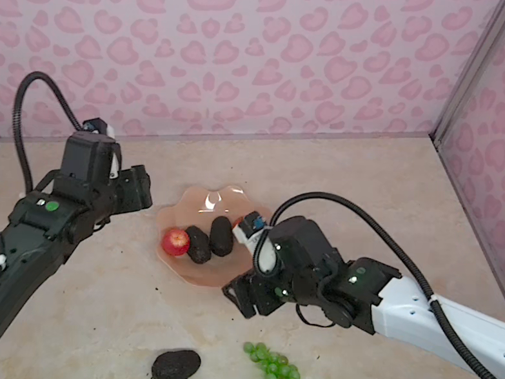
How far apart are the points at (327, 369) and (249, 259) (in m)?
0.250
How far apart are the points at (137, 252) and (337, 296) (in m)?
0.519
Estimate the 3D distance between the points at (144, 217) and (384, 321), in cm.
62.0
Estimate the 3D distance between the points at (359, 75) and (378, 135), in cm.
20.6
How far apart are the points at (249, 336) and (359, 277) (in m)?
0.370
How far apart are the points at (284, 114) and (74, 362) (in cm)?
75.3
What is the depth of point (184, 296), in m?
0.957
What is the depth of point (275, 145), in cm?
122.4
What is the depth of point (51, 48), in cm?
106.6
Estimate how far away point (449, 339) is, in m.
0.478
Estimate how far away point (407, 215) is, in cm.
108.5
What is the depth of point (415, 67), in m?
1.108
